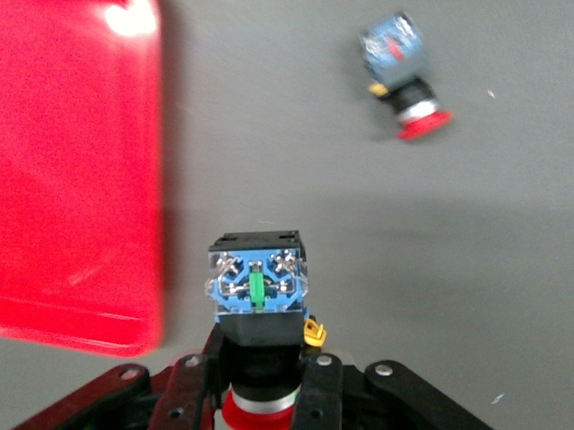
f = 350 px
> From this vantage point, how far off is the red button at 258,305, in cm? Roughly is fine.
13 cm
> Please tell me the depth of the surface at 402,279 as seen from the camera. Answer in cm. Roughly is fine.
31 cm
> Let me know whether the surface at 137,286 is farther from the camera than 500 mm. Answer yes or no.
no
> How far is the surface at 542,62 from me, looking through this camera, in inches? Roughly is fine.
10 in
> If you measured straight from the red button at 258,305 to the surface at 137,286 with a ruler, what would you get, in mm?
253 mm
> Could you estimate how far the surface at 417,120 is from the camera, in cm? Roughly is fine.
25 cm
